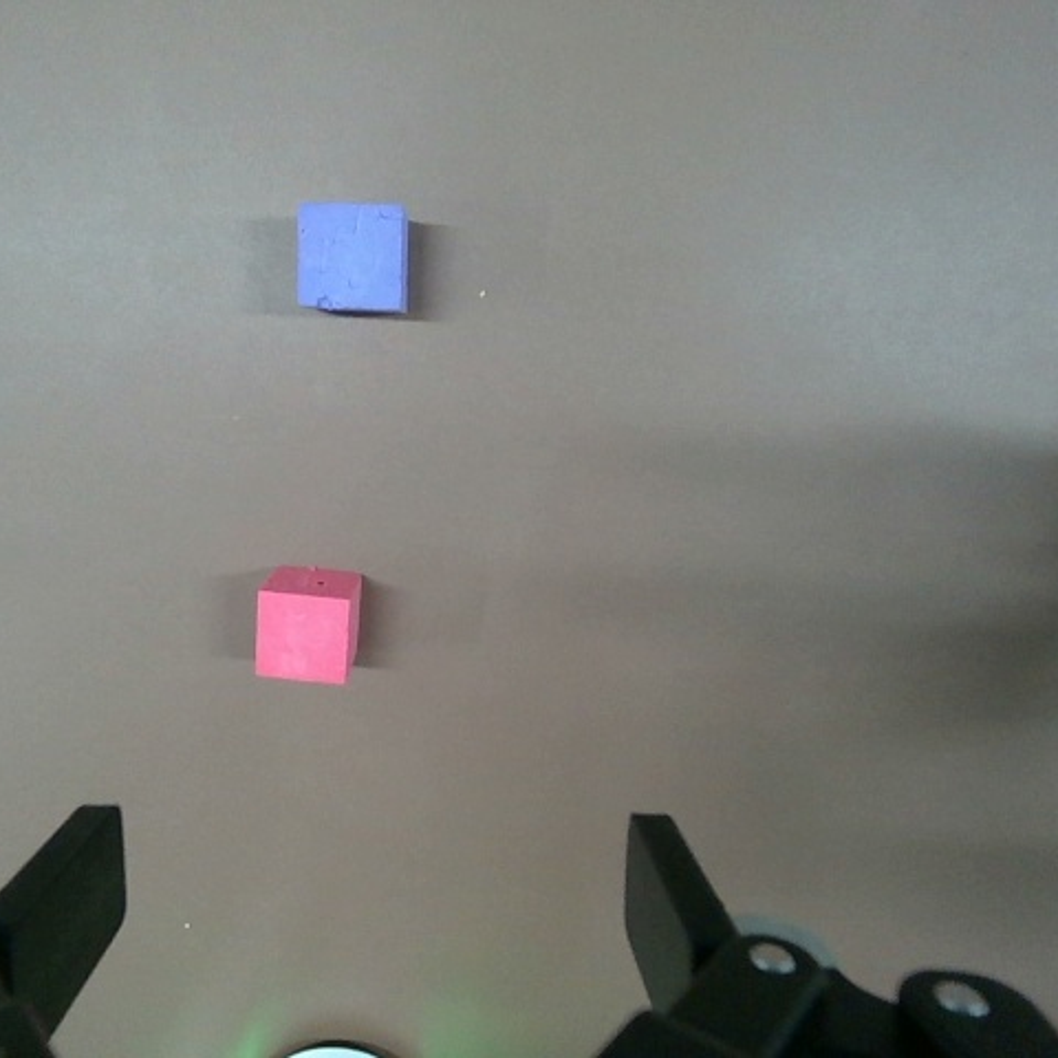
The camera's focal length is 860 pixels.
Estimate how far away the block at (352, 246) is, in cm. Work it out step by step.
Physical span ≈ 6.1 cm
Edge pixels: (352, 203), (352, 311)
Span in pixels = 311 - 203 = 108 px
Distance from the camera = focal length * physical span / span in pixels = 860 * 6.1 / 108 = 48.6 cm
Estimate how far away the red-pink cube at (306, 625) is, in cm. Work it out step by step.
Physical span ≈ 7.9 cm
Edge pixels: (301, 680), (312, 566)
Span in pixels = sqrt((312 - 301)^2 + (680 - 566)^2) = 115 px
Distance from the camera = focal length * physical span / span in pixels = 860 * 7.9 / 115 = 59.1 cm
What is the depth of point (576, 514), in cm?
58.6
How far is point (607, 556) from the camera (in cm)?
59.1
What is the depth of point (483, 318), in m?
0.559
